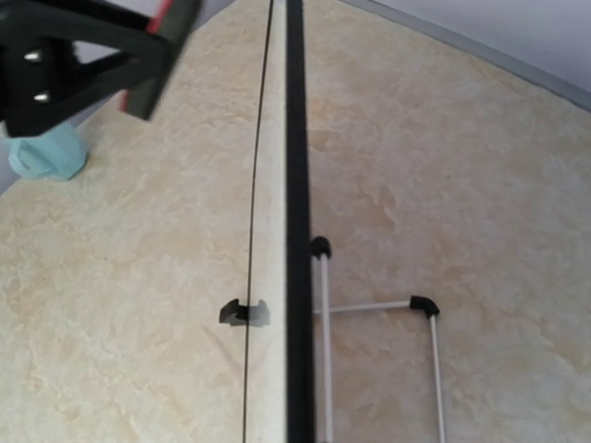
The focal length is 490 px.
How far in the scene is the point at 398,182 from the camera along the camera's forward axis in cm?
46.1

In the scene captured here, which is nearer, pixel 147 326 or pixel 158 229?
pixel 147 326

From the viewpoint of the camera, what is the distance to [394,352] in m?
0.38

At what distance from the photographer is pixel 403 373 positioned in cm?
36.8

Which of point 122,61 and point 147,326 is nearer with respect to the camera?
point 122,61

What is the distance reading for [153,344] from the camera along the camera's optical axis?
449 millimetres

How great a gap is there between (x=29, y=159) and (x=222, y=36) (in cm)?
32.0

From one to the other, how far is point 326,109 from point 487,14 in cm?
20.9

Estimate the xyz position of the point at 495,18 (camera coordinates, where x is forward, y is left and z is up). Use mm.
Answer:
(495, -218, 221)

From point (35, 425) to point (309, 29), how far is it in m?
0.57

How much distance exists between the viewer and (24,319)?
1.701 feet

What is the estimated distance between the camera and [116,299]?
1.613 feet

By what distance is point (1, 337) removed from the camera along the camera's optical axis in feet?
1.69

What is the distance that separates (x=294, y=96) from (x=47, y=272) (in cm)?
51.3

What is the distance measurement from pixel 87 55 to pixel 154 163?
0.757 ft

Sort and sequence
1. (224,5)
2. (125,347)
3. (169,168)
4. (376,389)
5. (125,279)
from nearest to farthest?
(376,389) → (125,347) → (125,279) → (169,168) → (224,5)

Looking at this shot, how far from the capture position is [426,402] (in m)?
0.35

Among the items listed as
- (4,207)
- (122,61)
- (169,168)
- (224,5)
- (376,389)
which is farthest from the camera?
(224,5)

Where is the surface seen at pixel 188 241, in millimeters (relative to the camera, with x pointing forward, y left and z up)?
(502, 110, -21)

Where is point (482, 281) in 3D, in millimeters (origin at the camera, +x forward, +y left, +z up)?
(385, -152, -49)

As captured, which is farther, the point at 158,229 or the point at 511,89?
the point at 158,229

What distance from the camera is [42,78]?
0.700 feet

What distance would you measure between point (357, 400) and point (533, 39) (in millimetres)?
401
